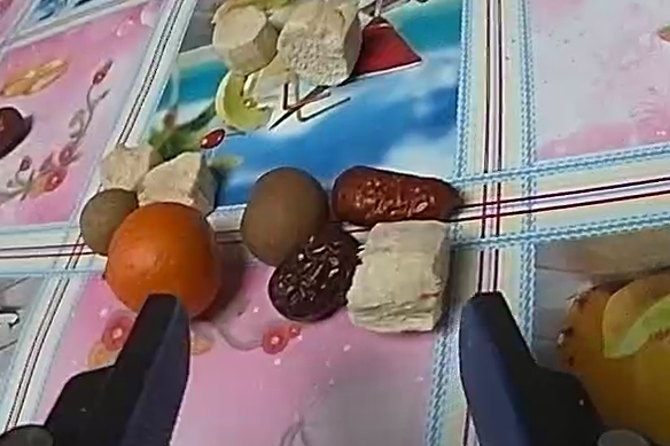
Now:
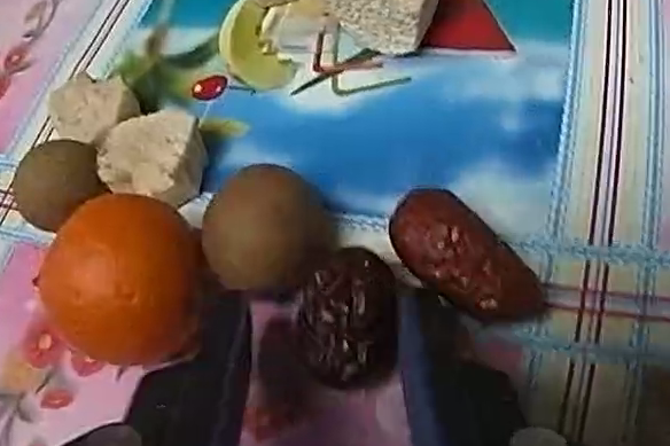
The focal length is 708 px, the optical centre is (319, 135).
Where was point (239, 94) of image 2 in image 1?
[234, 138]
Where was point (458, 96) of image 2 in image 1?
[383, 101]
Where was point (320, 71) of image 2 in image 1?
[288, 109]
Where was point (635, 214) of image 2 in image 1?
[516, 146]
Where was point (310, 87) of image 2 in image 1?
[282, 121]
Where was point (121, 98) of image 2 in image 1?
[149, 156]
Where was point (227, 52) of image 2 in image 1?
[222, 112]
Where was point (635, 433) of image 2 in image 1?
[534, 289]
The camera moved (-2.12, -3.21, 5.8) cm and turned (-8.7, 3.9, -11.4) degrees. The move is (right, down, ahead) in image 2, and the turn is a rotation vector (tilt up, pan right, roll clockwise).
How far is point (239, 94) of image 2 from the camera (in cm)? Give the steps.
Match in image 1: (234, 138)
Lens distortion: small
Corrected for the turn = (234, 138) rotated by (8.7, -3.9, 11.4) degrees = (195, 8)
Disparity in y = 8 - 94 = -86 px
Pixels from centre = 8 - 135 = -127 px
Depth = (focal length · move down - pixels from centre · move ahead) / disparity = (708 · (-3.21) - (-127) · 5.8) / (-86) = (-2272.68 - (-736.6)) / (-86) = -1536.08 / (-86) = 17.9 cm
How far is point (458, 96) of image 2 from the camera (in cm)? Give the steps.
Match in image 1: (383, 101)
Lens distortion: small
Corrected for the turn = (383, 101) rotated by (8.7, -3.9, 11.4) degrees = (352, 1)
Disparity in x = 352 - 458 = -106 px
Pixels from centre = 352 - 319 = 33 px
Depth = (focal length · move right - pixels from centre · move ahead) / disparity = (708 · (-2.12) - 33 · 5.8) / (-106) = (-1500.96 - 191.4) / (-106) = -1692.36 / (-106) = 16.0 cm
